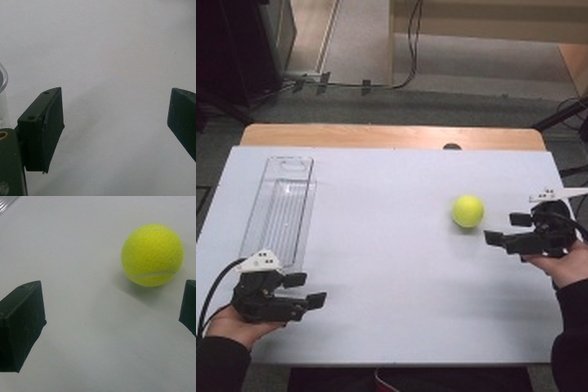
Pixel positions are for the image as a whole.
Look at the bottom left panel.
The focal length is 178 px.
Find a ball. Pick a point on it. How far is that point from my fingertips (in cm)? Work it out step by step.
Where the fingertips would meet: pixel (113, 307), depth ≈ 11.2 cm
Ball: pixel (152, 254), depth ≈ 16.6 cm
Forward = object depth − fingertip depth = 16.6 − 11.2 = 5.4 cm
Right of the fingertips ≈ 4.0 cm
Down from the fingertips ≈ -4.6 cm
Straight-line distance = √(forward² + right² + down²) = √(5.4² + 4.0² + (-4.6)²) = 8.1 cm
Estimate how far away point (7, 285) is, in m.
0.272
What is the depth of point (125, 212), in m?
0.282
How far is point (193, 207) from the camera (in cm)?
25.6
